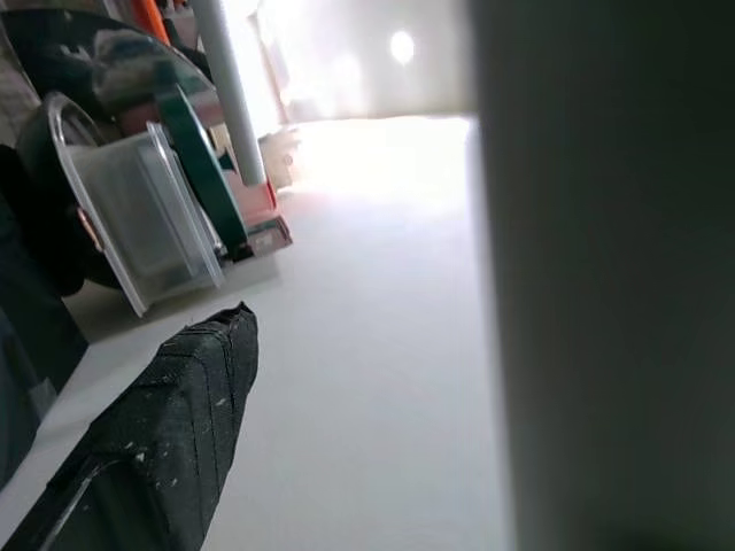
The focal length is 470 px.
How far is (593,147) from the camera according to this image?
0.371 feet

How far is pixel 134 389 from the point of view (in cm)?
7.2

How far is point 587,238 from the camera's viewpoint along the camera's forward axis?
4.82 inches

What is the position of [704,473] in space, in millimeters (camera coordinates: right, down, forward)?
(92, 55, 125)

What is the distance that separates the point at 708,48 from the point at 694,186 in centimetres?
2.6

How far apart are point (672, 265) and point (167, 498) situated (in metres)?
0.110

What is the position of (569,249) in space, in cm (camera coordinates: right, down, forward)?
(5.7, -0.6, 13.1)

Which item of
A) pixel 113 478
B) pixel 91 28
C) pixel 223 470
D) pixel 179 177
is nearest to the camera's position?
pixel 113 478

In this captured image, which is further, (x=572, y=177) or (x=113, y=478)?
(x=572, y=177)

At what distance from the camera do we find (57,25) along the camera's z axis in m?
0.823

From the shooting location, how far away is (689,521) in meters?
0.135

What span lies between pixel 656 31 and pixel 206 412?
4.45 inches

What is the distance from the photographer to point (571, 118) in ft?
0.390

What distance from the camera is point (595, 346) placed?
0.132m

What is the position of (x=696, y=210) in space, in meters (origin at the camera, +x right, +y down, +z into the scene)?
(0.069, -0.012, 0.097)

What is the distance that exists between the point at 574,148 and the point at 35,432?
60.2cm

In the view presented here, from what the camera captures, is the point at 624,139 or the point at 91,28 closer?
the point at 624,139

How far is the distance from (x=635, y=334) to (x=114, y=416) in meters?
0.117

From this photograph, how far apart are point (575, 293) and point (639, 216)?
33 millimetres

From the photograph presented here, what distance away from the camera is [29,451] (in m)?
0.482

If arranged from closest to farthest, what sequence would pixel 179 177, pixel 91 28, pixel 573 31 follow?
pixel 573 31, pixel 179 177, pixel 91 28

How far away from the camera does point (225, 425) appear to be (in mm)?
84

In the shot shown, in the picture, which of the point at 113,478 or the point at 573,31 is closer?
the point at 113,478
